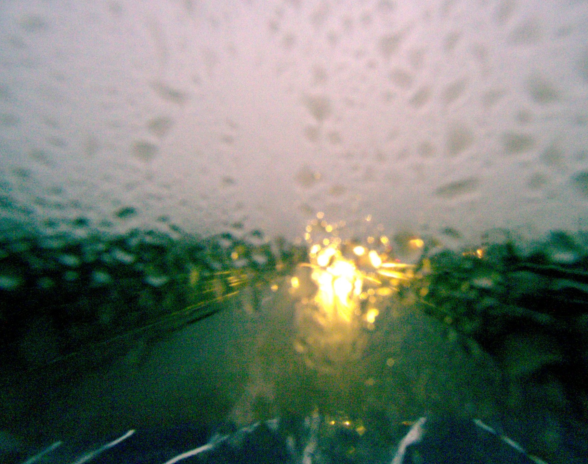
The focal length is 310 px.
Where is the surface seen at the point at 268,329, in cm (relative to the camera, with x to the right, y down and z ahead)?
(-61, 242, 763)

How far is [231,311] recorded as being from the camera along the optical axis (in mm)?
10866

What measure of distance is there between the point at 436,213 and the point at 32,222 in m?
35.2

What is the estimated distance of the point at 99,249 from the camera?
30054mm

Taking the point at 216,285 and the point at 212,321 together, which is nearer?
the point at 212,321

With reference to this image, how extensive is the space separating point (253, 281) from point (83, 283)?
59.9 ft

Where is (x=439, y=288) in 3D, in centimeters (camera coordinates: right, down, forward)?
(497, 193, 1011)

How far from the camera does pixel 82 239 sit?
3142 centimetres

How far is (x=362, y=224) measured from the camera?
9.52ft

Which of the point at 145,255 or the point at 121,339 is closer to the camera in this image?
the point at 121,339

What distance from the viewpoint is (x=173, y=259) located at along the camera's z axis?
89.2 ft

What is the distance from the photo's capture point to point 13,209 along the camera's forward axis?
33.8 m

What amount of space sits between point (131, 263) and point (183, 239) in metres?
6.09

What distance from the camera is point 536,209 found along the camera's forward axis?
216 cm

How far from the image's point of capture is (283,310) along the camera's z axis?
10333 millimetres

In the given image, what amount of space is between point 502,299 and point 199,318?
837cm

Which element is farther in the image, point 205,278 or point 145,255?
point 145,255

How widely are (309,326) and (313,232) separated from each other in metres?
5.35

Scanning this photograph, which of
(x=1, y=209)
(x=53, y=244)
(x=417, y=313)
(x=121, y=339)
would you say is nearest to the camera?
(x=121, y=339)

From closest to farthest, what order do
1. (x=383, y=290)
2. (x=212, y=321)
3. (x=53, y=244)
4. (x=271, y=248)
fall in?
(x=212, y=321) < (x=383, y=290) < (x=53, y=244) < (x=271, y=248)

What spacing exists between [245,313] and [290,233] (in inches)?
304

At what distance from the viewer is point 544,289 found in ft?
17.0

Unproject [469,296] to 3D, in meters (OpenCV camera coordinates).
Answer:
(4.69, 1.70, 7.82)
